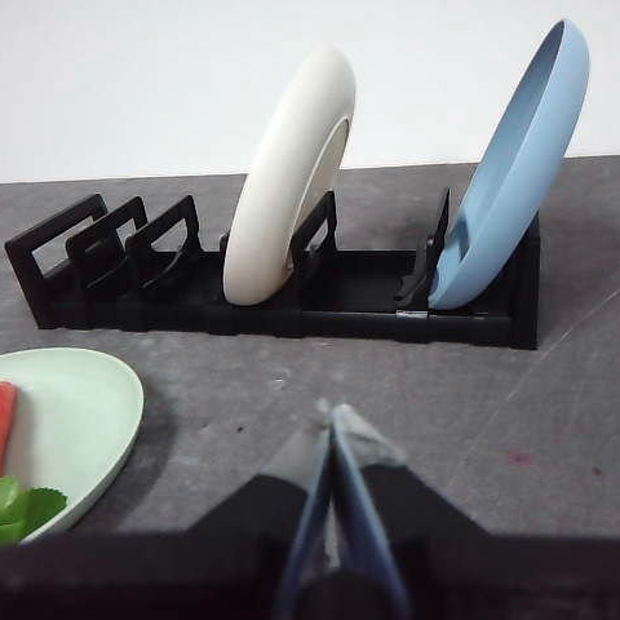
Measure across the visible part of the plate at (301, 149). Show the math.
Real span ~ 17.9 cm
Edges: (242, 304), (339, 53)
Span in pixels = sqrt((339 - 242)**2 + (304 - 53)**2) = 269 px
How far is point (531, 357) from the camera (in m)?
0.38
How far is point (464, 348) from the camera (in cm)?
39.7
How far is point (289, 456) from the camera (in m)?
0.10
